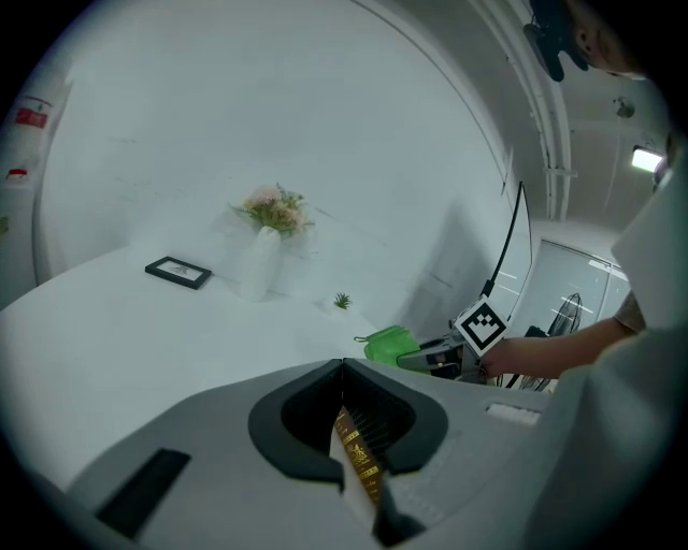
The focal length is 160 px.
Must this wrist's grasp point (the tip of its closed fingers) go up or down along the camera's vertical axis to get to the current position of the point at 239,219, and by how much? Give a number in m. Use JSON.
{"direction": "up", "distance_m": 0.214}

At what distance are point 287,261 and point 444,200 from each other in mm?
809

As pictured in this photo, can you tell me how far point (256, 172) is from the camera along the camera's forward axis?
1.247 feet

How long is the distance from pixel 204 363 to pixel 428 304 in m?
1.05

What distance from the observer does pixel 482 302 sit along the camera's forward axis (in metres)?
0.21

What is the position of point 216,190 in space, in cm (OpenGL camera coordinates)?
(-35.8, 23.7, -35.1)

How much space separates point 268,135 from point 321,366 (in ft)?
1.86

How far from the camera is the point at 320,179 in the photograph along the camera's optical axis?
463 mm

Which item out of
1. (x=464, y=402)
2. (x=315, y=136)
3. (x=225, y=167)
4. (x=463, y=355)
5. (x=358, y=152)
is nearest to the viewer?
(x=464, y=402)

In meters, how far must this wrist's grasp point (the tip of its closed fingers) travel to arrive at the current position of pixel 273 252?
0.35

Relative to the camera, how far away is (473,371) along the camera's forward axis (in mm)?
192

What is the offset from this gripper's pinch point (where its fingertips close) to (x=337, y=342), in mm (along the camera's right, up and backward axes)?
(-30, -129, -312)

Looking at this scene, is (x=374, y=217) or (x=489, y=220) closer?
(x=374, y=217)

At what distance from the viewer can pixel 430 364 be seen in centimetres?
23.5

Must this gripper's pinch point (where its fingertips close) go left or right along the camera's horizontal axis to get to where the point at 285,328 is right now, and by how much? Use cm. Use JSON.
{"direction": "left", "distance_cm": 15.5}

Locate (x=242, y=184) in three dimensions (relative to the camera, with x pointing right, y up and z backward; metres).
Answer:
(-0.289, 0.257, -0.376)

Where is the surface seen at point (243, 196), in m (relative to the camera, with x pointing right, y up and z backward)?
(-0.287, 0.225, -0.388)

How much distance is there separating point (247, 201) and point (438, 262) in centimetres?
92.0

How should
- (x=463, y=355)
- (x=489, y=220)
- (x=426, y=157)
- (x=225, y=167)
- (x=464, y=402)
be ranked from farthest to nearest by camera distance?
1. (x=489, y=220)
2. (x=426, y=157)
3. (x=225, y=167)
4. (x=463, y=355)
5. (x=464, y=402)

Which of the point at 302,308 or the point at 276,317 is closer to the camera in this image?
the point at 276,317

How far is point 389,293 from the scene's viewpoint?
752 millimetres

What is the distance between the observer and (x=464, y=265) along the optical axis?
1.00 m

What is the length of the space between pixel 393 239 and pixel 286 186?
456 mm

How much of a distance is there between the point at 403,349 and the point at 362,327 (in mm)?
306

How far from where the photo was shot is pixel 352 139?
0.45m

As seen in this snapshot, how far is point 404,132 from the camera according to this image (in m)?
0.51

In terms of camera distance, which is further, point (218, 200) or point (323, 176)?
point (323, 176)
